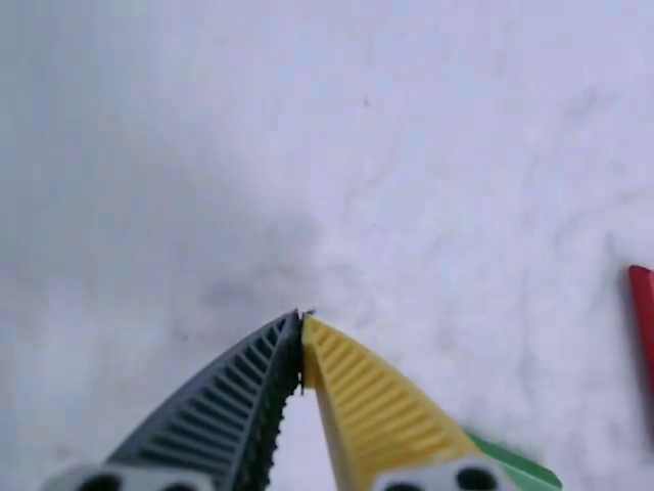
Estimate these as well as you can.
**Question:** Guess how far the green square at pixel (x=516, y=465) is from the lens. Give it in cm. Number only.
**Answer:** 14.0

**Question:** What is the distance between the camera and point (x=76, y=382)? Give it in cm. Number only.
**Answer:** 14.4

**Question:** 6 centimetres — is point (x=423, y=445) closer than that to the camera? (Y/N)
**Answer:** N

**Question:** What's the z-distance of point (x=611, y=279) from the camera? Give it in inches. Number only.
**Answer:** 5.5

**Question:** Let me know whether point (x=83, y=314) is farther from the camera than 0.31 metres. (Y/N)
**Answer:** N

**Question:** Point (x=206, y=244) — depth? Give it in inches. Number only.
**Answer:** 5.4

